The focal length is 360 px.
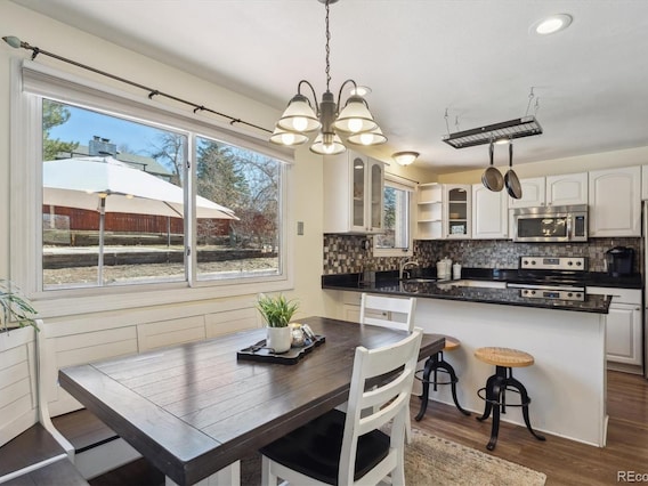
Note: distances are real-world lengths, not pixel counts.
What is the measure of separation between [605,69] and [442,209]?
8.93 feet

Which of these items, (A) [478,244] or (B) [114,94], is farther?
(A) [478,244]

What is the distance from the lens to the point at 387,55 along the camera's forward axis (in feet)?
7.13

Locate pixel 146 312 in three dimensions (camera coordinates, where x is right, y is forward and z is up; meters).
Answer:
(-1.05, 2.15, -0.41)

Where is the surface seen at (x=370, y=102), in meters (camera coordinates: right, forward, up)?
(0.37, 2.88, 1.12)

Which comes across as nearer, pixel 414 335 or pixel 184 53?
pixel 414 335

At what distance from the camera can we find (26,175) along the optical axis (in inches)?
69.3

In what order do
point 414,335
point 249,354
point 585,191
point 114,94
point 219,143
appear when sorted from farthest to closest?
1. point 585,191
2. point 219,143
3. point 114,94
4. point 249,354
5. point 414,335

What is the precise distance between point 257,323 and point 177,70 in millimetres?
1835

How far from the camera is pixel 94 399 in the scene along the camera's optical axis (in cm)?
119

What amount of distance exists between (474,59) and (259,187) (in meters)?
1.79

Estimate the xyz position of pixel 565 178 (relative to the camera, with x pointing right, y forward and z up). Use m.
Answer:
(2.86, 4.26, 0.76)

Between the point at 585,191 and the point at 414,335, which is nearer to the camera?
the point at 414,335

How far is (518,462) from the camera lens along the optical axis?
2108mm

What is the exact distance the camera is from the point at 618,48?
2.06 meters

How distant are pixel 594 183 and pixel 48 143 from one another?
502cm

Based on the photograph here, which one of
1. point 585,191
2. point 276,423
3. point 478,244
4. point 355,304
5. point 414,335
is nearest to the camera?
point 276,423

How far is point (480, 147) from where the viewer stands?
4.16 m

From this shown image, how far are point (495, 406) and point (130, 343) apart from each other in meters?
2.26

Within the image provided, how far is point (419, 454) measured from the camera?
86.3 inches

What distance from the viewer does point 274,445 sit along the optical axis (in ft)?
4.69

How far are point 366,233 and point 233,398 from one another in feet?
8.57

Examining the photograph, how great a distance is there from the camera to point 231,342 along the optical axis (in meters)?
1.87
